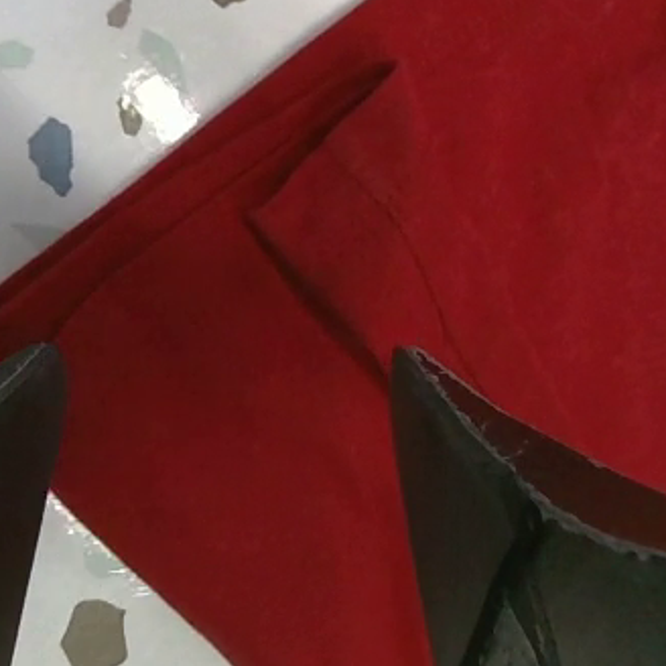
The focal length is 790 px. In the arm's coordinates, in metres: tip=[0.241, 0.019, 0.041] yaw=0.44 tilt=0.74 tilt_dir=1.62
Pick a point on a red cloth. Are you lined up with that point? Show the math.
Red cloth: pixel (612, 191)
Where the gripper would land if lowered vertically: (179, 317)
Error right in the image ~ 0.121 m
Error up in the image ~ 0.025 m
Image right, in the arm's axes = (cos(yaw), sin(yaw)) = (cos(0.44), sin(0.44)) = (0.905, 0.426)
Image up, in the arm's axes = (-sin(yaw), cos(yaw)) = (-0.426, 0.905)
Move = error right * image right + error up * image up = 0.121 * (0.905, 0.426) + 0.025 * (-0.426, 0.905) = (0.099, 0.074) m
New position = tip + move = (0.241, 0.019) + (0.099, 0.074) = (0.340, 0.093) m
Length of the move = sqrt(0.099**2 + 0.074**2) = 0.124 m
Lined up (within 0.02 m)? 0.124 >= 0.02, so no
